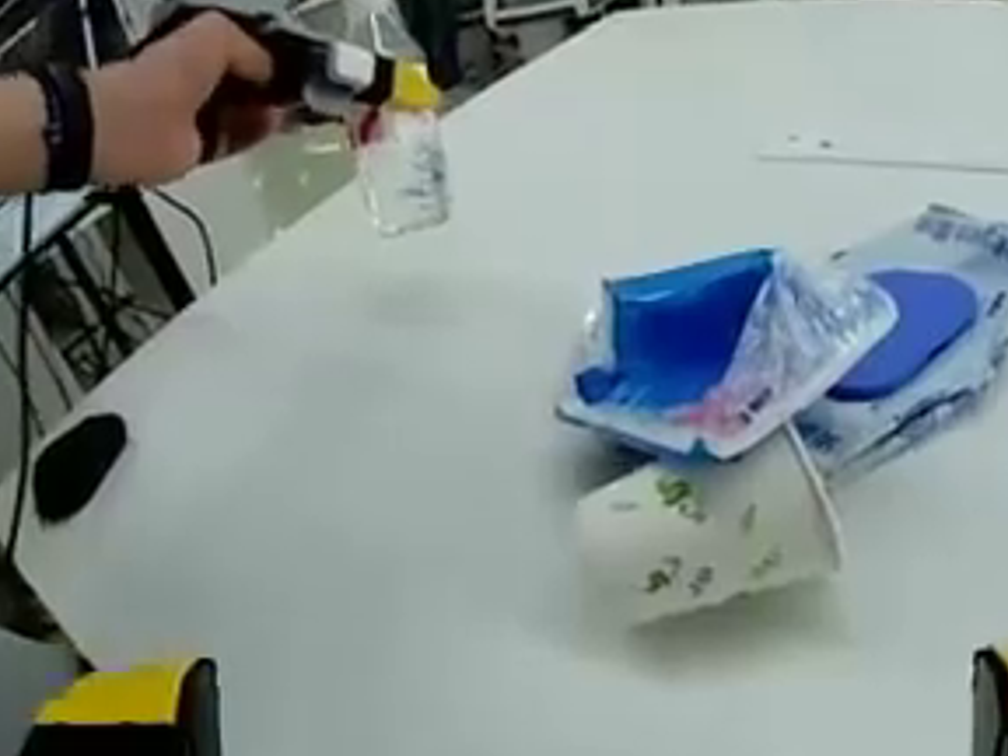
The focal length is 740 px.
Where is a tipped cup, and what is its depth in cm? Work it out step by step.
Position in the image: (705, 533)
Edge pixels: (579, 561), (831, 501)
Size in pixels = sqrt((831 - 579)^2 + (561 - 501)^2) = 259 px
Actual size ≈ 8.6 cm
Distance from the camera = focal length * actual size / size in pixels = 740 * 8.6 / 259 = 24.6 cm
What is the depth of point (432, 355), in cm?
45.4
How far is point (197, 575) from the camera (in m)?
0.341
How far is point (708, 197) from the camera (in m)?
0.533
